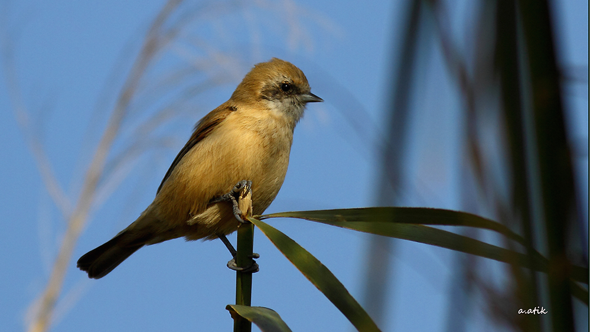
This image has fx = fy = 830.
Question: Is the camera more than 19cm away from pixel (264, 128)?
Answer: Yes

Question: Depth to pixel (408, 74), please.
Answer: 13cm

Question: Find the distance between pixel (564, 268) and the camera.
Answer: 14cm

